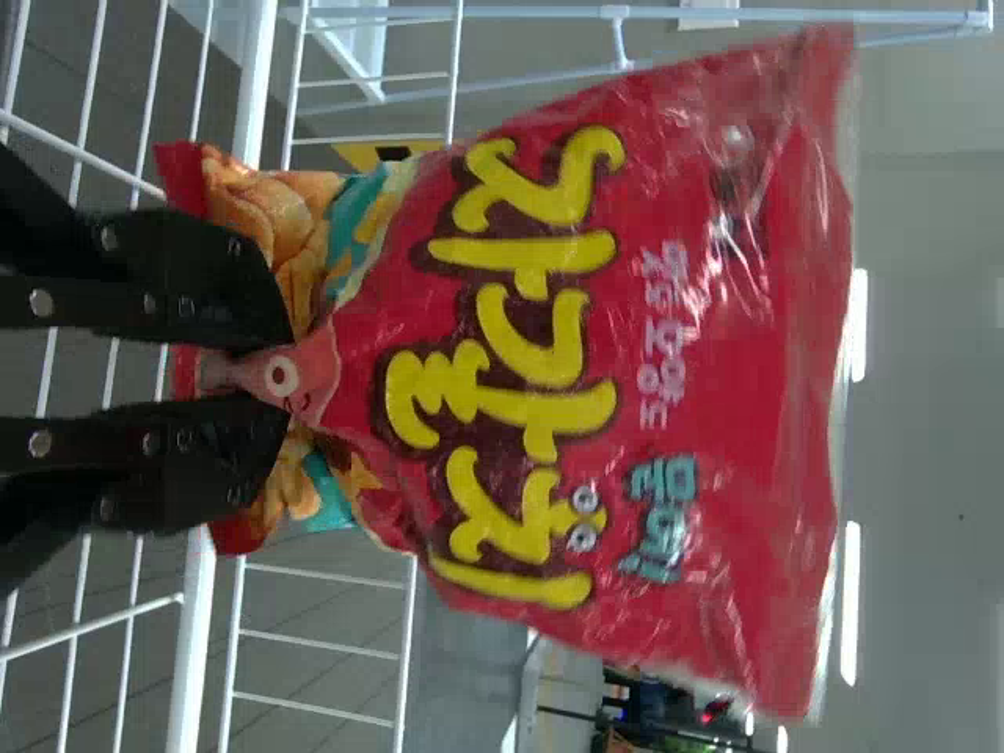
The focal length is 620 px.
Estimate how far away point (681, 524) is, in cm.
13.6
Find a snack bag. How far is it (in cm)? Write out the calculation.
Position in the image: (573, 403)
Opposite edges: (298, 342), (834, 373)
Span in the image = √((834 - 298)² + (373 - 342)²) = 537 px
Real span ≈ 12.1 cm
Distance = focal length · real span / span in the image = 620 · 12.1 / 537 = 14.0 cm
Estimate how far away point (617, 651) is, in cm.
14.8
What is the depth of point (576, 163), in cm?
13.4
